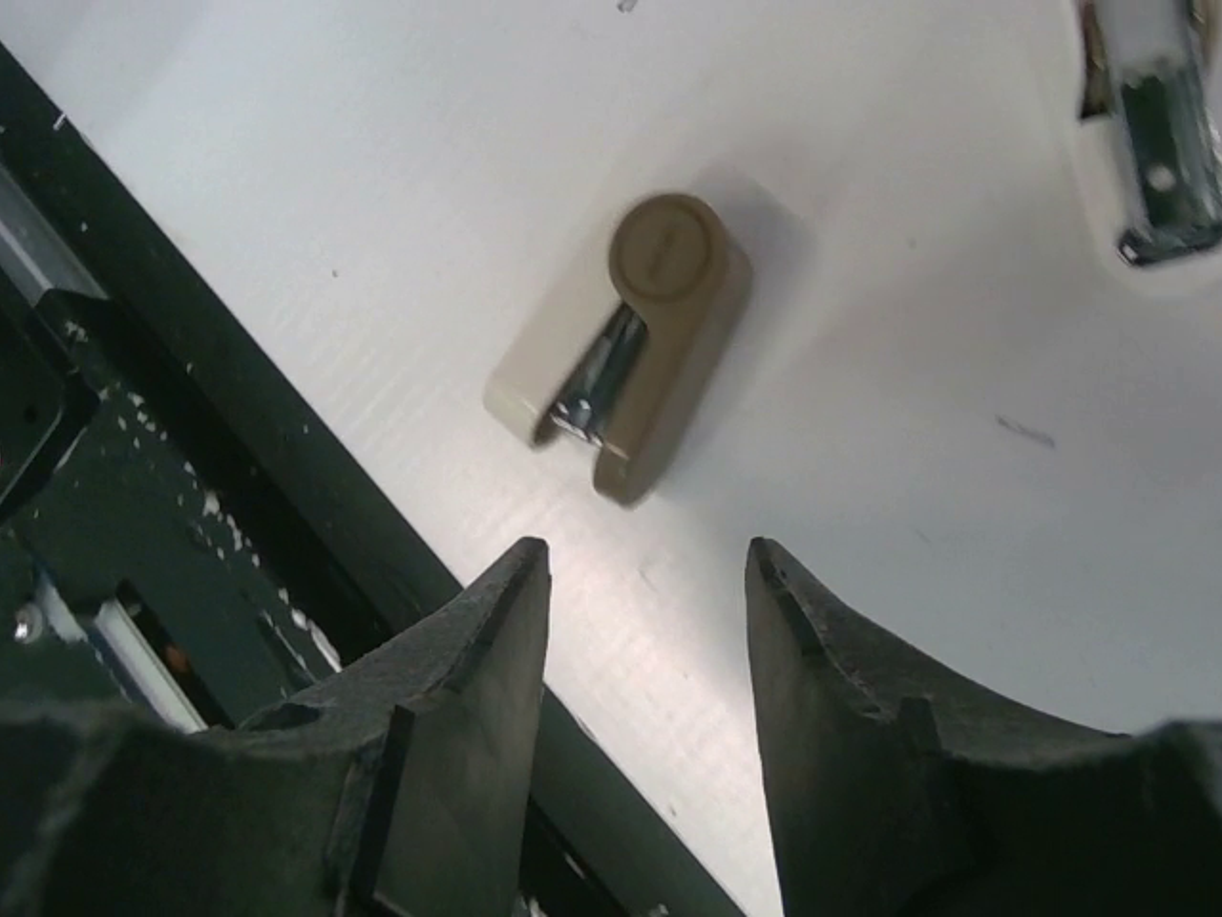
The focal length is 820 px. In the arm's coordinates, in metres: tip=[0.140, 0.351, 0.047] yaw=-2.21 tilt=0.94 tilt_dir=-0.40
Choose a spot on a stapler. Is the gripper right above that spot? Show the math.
Stapler: pixel (606, 363)
Going straight down, the gripper lands at: (707, 534)
Error right in the image ≈ -0.017 m
Error up in the image ≈ 0.037 m
Image right, in the arm's axes = (cos(yaw), sin(yaw)) = (cos(-2.21), sin(-2.21)) = (-0.597, -0.803)
Image up, in the arm's axes = (-sin(yaw), cos(yaw)) = (0.803, -0.597)
Move = error right × image right + error up × image up = -0.017 × (-0.597, -0.803) + 0.037 × (0.803, -0.597) = (0.040, -0.008) m
New position = tip + move = (0.140, 0.351) + (0.040, -0.008) = (0.180, 0.343) m
Distance to move = √(0.040² + (-0.008)²) = 0.041 m
Lined up (within 0.02 m)? 0.041 ≥ 0.02, so no
